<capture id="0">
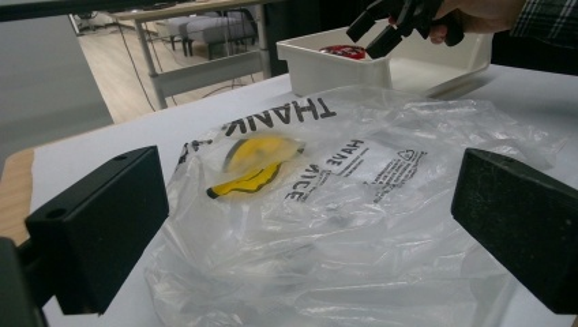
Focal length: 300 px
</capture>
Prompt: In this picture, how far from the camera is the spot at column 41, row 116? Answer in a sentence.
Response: The estimated depth of the spot at column 41, row 116 from the camera is 120.5 cm.

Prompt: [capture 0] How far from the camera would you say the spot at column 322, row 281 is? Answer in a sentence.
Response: The spot at column 322, row 281 sits 18.8 cm from the camera.

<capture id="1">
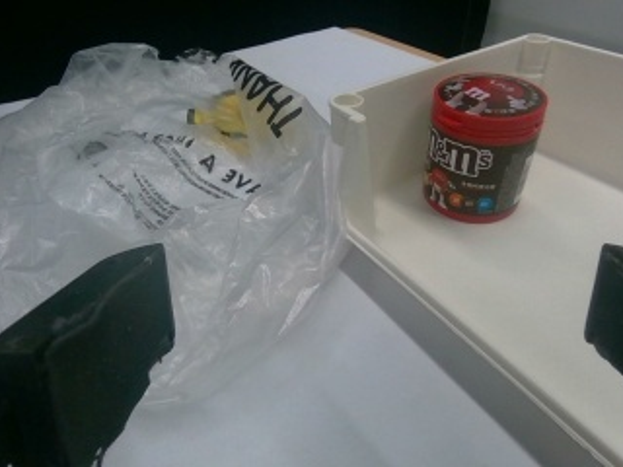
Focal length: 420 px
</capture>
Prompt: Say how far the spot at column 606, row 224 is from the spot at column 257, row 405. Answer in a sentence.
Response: The distance of the spot at column 606, row 224 from the spot at column 257, row 405 is about 23.7 cm.

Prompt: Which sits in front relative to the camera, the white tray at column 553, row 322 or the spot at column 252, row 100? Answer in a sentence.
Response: Measured from the camera, the closer of the white tray at column 553, row 322 and the spot at column 252, row 100 is the white tray at column 553, row 322.

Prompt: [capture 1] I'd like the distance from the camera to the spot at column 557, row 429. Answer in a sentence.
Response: The distance from the camera to the spot at column 557, row 429 is 17.0 cm.

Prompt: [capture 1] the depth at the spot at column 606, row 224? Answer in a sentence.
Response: The spot at column 606, row 224 sits 25.6 cm from the camera.

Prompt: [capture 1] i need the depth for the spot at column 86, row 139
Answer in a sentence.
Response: The camera sees the spot at column 86, row 139 at a depth of 35.2 cm.

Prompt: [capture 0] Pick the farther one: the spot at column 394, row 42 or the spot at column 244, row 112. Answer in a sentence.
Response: Between the spot at column 394, row 42 and the spot at column 244, row 112, the one lying at greater depth is the spot at column 244, row 112.

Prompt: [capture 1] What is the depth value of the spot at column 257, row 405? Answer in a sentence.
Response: Relative to the camera, the spot at column 257, row 405 sits at a depth of 18.7 cm.

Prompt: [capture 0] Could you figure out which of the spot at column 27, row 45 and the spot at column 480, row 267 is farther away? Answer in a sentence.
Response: Looking at the spot at column 27, row 45 and the spot at column 480, row 267, the one further back is the spot at column 27, row 45.

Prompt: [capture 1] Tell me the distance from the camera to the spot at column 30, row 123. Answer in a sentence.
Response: The camera is separated from the spot at column 30, row 123 by 31.9 cm.

